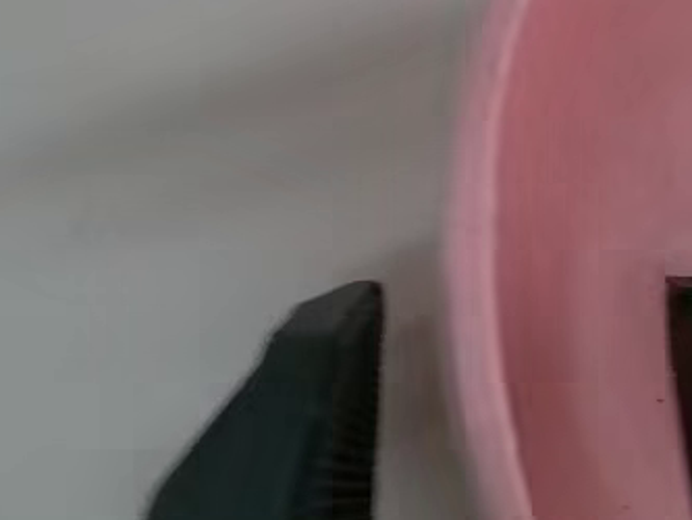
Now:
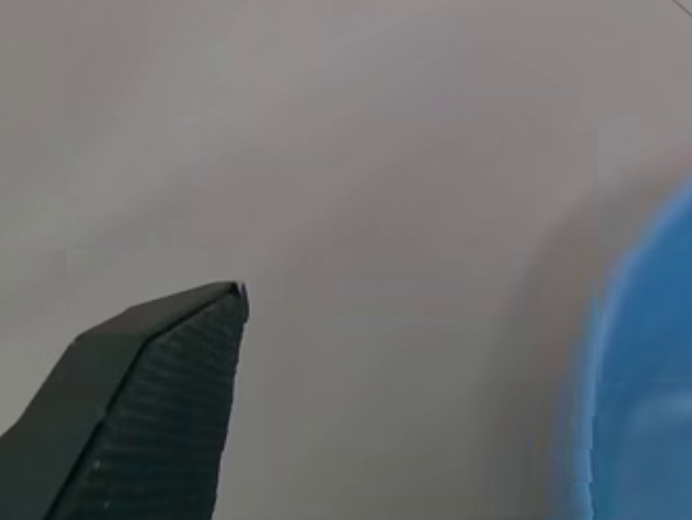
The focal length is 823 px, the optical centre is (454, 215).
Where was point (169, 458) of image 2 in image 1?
on the gripper
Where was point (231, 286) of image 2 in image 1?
on the gripper
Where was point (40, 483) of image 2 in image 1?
on the gripper
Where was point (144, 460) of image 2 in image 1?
on the gripper
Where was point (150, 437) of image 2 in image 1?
on the gripper
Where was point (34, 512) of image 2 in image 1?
on the gripper
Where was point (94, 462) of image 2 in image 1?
on the gripper
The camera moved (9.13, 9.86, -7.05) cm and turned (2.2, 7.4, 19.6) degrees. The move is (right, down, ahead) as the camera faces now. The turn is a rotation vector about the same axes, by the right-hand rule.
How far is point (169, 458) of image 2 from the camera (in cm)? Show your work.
In image 1: it moves with the camera, so can't triangulate
Depth ≈ 7.7 cm
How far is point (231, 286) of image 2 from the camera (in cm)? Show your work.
In image 1: it moves with the camera, so can't triangulate
Depth ≈ 10.1 cm
